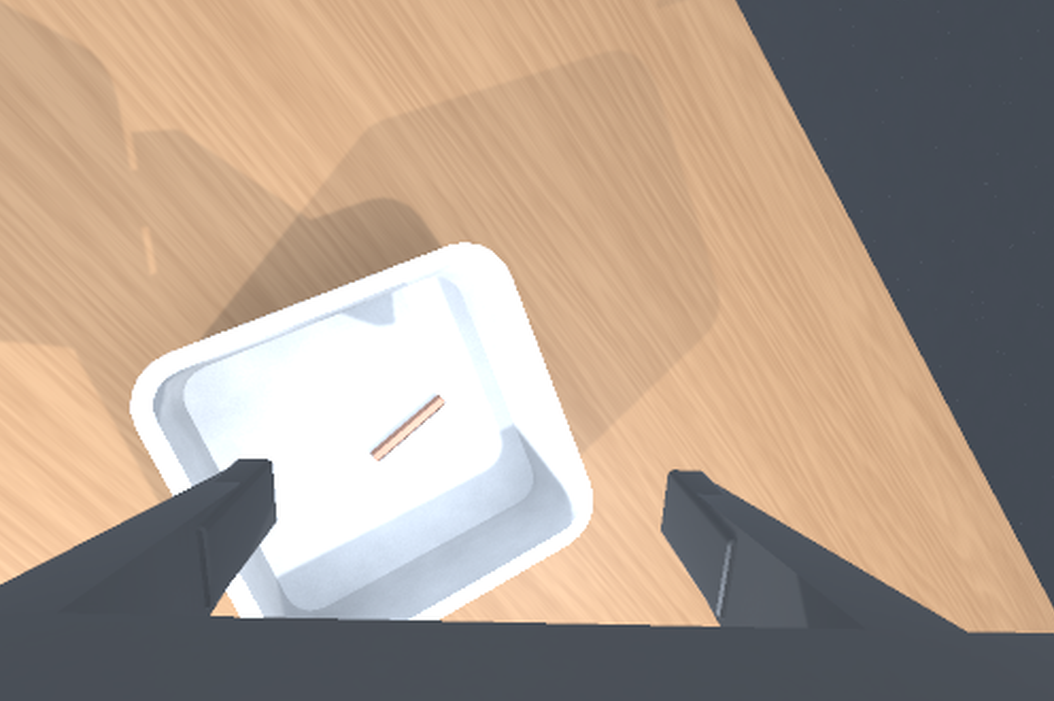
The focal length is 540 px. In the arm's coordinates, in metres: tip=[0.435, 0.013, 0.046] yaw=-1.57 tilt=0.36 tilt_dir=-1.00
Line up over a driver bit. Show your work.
Driver bit: pixel (409, 428)
Going straight down, the gripper lands at: (399, 436)
Gap right in the image ≈ 0.004 m
Gap up in the image ≈ 0.004 m
Image right, in the arm's axes = (cos(yaw), sin(yaw)) = (cos(-1.57), sin(-1.57)) = (0.001, -1.000)
Image up, in the arm's axes = (-sin(yaw), cos(yaw)) = (1.000, 0.001)
Move = gap right × image right + gap up × image up = 0.004 × (0.001, -1.000) + 0.004 × (1.000, 0.001) = (0.004, -0.004) m
Target = tip + move = (0.435, 0.013) + (0.004, -0.004) = (0.439, 0.009) m
Distance to move = √(0.004² + (-0.004)²) = 0.006 m
Lined up already (within 0.02 m)? 0.006 < 0.02, so yes
